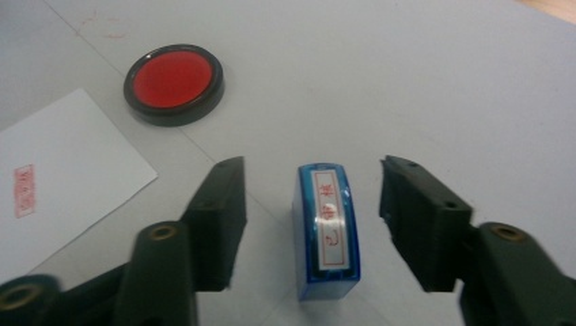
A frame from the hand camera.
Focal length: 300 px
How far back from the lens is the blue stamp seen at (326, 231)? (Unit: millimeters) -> The depth is 107 millimeters.
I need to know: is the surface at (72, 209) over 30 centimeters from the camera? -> No
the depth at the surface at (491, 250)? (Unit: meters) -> Roughly 0.061 meters from the viewpoint.
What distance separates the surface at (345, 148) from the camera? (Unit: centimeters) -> Depth: 19.1 centimeters.
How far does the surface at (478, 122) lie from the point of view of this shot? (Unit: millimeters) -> 200 millimeters or so.
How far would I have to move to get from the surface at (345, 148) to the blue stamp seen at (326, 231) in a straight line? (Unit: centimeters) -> It comes to 9.4 centimeters.
